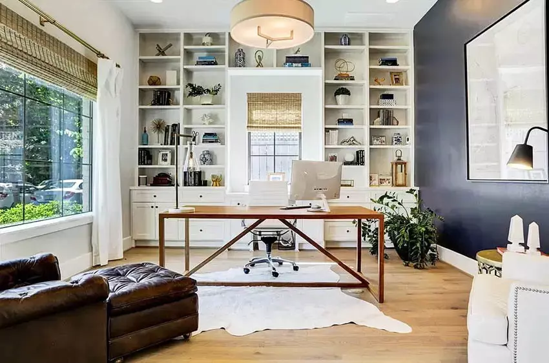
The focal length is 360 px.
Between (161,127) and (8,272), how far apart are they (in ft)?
12.2

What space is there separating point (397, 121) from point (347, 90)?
2.88 ft

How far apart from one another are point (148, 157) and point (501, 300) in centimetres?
470

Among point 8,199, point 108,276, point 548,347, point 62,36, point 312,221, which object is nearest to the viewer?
point 548,347

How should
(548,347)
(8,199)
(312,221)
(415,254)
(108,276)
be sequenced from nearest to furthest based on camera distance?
(548,347) < (108,276) < (8,199) < (415,254) < (312,221)

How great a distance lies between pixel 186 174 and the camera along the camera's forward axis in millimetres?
5258

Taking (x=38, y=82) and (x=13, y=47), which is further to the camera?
(x=38, y=82)

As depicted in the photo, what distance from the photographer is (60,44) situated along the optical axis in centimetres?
333

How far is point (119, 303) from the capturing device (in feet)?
6.30

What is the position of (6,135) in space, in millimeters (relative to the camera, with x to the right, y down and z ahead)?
(-2080, -354, 2818)

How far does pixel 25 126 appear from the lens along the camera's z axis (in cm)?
305

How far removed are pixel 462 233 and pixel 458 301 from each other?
1.11 metres

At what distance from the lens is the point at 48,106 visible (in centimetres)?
339

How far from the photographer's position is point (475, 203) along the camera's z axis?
3566mm

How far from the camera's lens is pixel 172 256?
4582mm

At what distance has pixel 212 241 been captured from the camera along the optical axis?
5086 mm

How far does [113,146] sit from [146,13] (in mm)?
1872

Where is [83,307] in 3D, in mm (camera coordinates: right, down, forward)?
(-918, 604, 1744)

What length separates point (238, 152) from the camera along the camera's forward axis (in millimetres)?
5547

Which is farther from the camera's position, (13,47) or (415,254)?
(415,254)

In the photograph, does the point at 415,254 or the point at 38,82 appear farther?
the point at 415,254

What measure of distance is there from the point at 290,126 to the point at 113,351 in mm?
4131

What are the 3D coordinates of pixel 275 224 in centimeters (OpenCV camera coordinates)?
(1, 46, 388)
